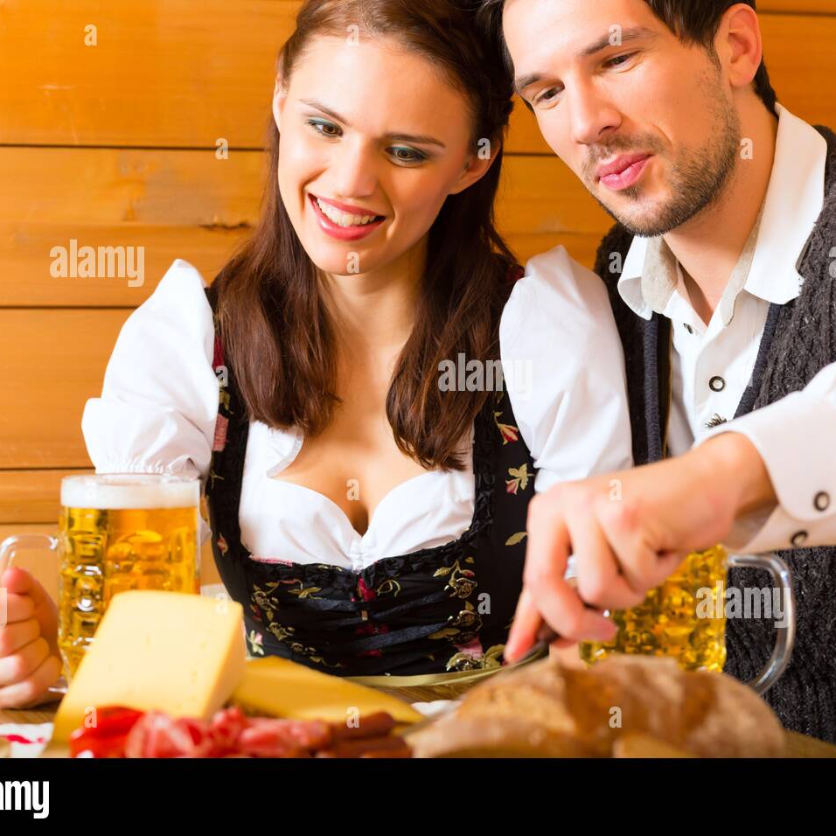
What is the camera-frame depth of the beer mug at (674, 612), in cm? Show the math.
Edges: (611, 616), (793, 651)
True span across the line of sight ≈ 11.6 cm
Span in pixels = √((793 - 611)² + (651 - 616)²) = 185 px
Focal length ≈ 1130 px
Distance = focal length × true span / span in pixels = 1130 × 11.6 / 185 = 70.9 cm
